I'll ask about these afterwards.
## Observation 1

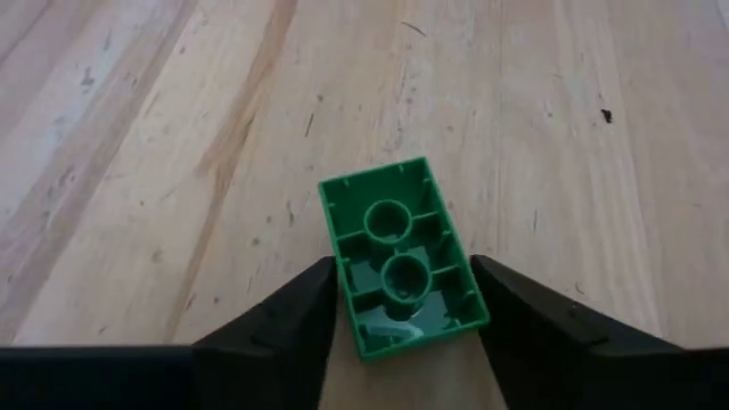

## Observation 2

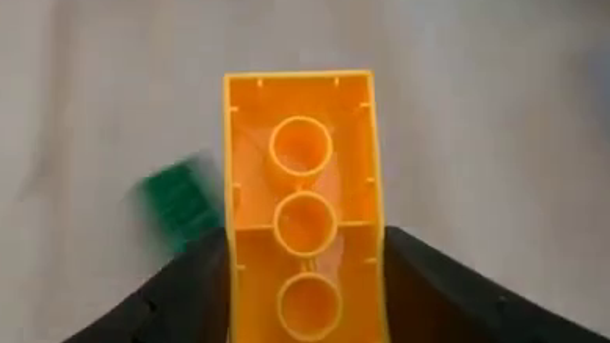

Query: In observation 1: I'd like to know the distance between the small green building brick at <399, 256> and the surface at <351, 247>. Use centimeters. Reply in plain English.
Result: The direct distance between the small green building brick at <399, 256> and the surface at <351, 247> works out to 1.5 centimetres.
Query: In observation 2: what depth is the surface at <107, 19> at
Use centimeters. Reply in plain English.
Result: Relative to the camera, the surface at <107, 19> sits at a depth of 25.9 centimetres.
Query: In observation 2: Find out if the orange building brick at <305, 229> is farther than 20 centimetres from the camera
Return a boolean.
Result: False
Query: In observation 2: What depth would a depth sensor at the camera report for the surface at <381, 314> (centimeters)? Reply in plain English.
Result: In camera coordinates, the surface at <381, 314> has a depth of 10.0 centimetres.
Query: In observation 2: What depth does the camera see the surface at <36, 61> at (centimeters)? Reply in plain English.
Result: The surface at <36, 61> is at a depth of 23.9 centimetres.
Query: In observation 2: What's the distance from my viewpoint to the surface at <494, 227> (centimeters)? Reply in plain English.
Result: The distance between the lens and the surface at <494, 227> is 26.5 centimetres.
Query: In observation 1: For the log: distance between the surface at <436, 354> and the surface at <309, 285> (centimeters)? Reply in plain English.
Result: Taking depth into account, the surface at <436, 354> and the surface at <309, 285> are 4.8 centimetres apart.
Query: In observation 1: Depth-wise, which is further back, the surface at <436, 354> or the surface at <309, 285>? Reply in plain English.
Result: Comparing the surface at <436, 354> with the surface at <309, 285>, the object at greater depth is the surface at <436, 354>.
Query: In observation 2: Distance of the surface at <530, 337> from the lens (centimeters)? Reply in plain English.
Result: Seen from the camera, the surface at <530, 337> lies at a depth of 6.4 centimetres.
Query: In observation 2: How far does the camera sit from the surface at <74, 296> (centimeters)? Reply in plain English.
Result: The surface at <74, 296> has a depth from the camera of 20.2 centimetres.
